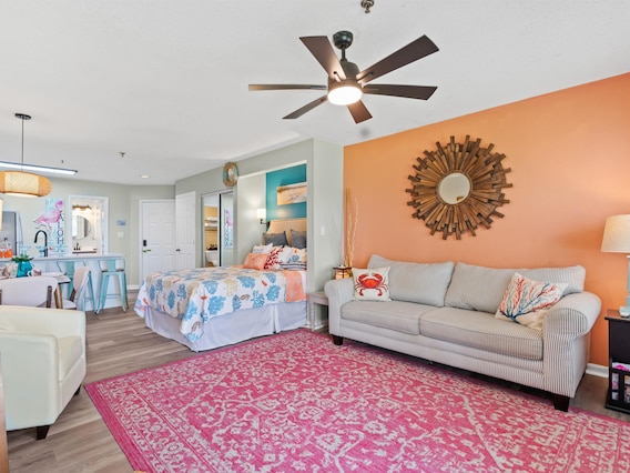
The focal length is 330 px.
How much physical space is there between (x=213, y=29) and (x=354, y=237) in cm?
319

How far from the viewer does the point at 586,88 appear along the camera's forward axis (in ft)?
9.75

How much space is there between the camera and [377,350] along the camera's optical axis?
11.8 ft

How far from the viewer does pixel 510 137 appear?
3378 mm

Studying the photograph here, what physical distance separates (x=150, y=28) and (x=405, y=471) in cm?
296

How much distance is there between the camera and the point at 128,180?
7.48 m

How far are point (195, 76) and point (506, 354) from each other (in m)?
3.27

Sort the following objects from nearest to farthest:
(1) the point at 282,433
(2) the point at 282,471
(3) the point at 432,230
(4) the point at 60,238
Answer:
(2) the point at 282,471, (1) the point at 282,433, (3) the point at 432,230, (4) the point at 60,238

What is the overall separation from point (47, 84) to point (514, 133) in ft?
14.1

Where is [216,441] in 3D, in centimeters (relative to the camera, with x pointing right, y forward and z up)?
(-58, 195, -121)

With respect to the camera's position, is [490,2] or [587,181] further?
[587,181]

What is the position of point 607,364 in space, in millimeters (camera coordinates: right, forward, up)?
(2435, 2890, -1070)

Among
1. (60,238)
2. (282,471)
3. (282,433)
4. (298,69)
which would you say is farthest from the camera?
(60,238)

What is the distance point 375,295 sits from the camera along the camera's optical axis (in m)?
3.73

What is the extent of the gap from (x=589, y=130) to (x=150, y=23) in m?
3.53

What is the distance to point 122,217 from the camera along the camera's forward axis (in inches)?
309

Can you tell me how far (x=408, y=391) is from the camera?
2632 mm

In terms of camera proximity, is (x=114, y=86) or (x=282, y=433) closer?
(x=282, y=433)

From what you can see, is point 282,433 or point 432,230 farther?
point 432,230

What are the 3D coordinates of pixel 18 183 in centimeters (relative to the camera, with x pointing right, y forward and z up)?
(-316, 342, 56)

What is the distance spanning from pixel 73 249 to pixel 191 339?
21.2ft

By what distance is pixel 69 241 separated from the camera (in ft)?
23.4

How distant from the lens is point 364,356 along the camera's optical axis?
3.37 metres
